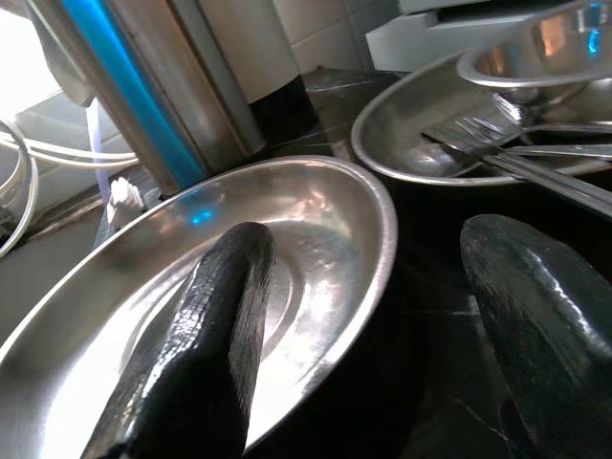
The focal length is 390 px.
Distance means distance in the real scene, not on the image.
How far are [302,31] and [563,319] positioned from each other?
0.559 m

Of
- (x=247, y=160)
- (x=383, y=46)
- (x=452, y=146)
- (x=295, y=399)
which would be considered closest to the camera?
(x=295, y=399)

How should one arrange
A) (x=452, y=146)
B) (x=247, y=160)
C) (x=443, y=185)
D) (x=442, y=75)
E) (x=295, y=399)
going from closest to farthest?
1. (x=295, y=399)
2. (x=443, y=185)
3. (x=452, y=146)
4. (x=442, y=75)
5. (x=247, y=160)

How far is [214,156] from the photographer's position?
322 millimetres

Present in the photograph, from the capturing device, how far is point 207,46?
28.9cm

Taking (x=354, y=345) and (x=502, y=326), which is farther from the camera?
(x=354, y=345)

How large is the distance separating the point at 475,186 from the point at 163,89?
24.3 centimetres

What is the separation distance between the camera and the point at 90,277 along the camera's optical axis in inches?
8.65

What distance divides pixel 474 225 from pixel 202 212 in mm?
186

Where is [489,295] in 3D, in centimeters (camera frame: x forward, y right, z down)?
(8.4, 4.1, 1.6)

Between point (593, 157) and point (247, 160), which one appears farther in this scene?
point (247, 160)

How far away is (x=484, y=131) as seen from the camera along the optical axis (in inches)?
7.53

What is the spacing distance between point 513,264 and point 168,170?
0.294 m

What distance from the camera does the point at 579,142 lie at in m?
0.146

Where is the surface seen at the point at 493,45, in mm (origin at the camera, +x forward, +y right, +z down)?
(210, 106, -99)

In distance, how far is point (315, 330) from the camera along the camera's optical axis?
15.0 centimetres

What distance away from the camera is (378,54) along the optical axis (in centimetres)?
48.0

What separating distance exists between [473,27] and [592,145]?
25.0 cm

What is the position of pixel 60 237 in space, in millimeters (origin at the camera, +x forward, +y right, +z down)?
(433, -277, 17)

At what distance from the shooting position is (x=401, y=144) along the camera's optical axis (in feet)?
0.727

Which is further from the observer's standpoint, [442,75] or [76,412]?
[442,75]

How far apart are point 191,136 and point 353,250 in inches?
7.77

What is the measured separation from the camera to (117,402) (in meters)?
0.055
